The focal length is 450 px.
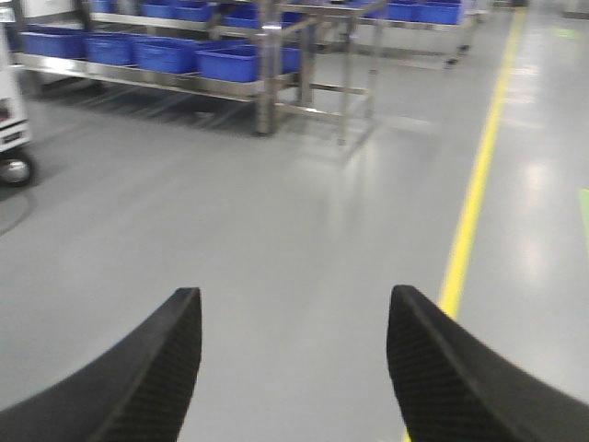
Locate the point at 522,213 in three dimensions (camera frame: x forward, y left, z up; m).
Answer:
(2.000, -0.992, -0.032)

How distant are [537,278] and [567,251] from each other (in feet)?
0.87

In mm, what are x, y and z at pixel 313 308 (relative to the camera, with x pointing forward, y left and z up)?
(1463, -60, -330)

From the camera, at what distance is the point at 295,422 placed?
1.12 m

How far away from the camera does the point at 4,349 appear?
0.87m

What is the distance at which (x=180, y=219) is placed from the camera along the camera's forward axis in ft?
6.25

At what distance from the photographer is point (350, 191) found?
214.8cm

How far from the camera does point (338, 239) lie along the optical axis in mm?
1808

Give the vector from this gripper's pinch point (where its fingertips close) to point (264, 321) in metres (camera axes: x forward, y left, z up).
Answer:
(1.288, 0.093, -0.330)

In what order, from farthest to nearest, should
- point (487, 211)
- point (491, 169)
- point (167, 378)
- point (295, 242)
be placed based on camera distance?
point (491, 169) > point (487, 211) > point (295, 242) > point (167, 378)

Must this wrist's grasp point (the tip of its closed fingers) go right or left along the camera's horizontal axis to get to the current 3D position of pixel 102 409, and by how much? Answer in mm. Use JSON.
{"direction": "left", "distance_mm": 31}

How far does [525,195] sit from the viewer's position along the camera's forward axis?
7.022 ft

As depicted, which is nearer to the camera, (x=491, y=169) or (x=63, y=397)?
(x=63, y=397)

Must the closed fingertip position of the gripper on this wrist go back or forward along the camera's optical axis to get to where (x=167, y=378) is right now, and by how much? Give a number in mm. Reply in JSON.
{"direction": "back", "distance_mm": 20}

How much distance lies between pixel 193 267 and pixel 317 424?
735mm

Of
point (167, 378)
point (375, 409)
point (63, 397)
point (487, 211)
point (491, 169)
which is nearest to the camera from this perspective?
point (63, 397)

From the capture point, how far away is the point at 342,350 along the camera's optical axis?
4.320 feet

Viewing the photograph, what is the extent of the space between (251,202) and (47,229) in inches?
32.46

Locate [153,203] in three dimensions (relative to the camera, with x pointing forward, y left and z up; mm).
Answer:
(2013, 625, 8)

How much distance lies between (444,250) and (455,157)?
0.92m

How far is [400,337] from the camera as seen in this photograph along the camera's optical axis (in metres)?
0.12

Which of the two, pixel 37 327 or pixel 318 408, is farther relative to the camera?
pixel 37 327

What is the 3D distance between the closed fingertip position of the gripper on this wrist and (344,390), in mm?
1166

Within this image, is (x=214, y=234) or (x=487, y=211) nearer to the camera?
(x=214, y=234)

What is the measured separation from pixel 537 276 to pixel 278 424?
107.7 cm

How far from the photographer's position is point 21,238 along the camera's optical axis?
5.757 feet

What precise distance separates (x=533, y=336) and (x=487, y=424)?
151.7 cm
